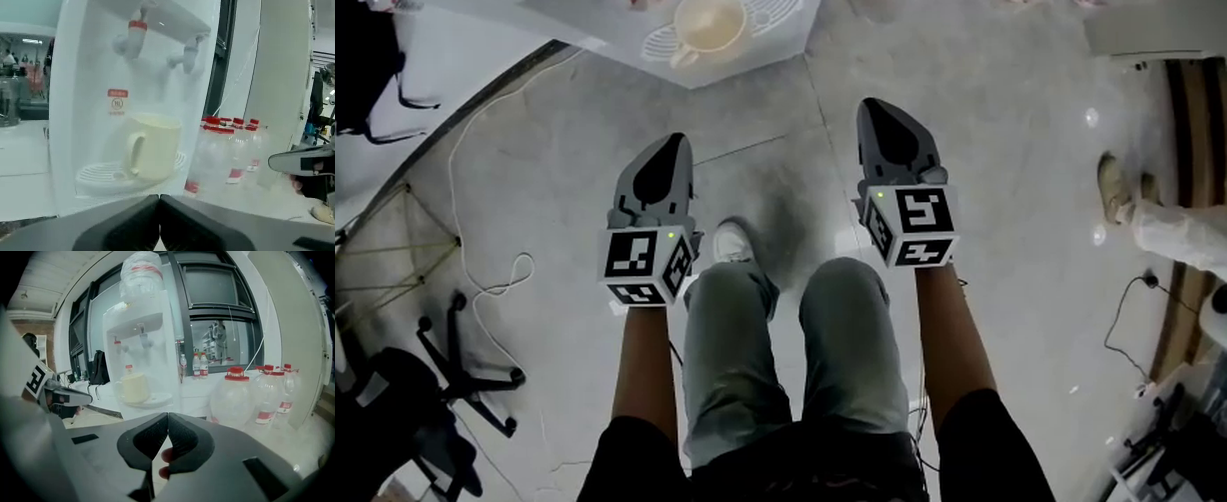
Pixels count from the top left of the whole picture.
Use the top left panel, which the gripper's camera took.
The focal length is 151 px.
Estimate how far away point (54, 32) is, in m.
0.60
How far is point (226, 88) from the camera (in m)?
1.32
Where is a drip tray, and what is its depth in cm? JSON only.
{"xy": [97, 177], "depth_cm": 20.6}
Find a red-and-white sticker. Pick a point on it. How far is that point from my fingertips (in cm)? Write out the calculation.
Where the fingertips would meet: pixel (167, 189), depth ≈ 11.0 cm
Red-and-white sticker: pixel (118, 103), depth ≈ 24.2 cm
Ahead = object depth − fingertip depth = 24.2 − 11.0 = 13.2 cm
Right of the fingertips ≈ -7.1 cm
Down from the fingertips ≈ -8.0 cm
Total distance = √(ahead² + right² + down²) = √(13.2² + (-7.1)² + (-8.0)²) = 17.0 cm
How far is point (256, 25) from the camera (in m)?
1.06
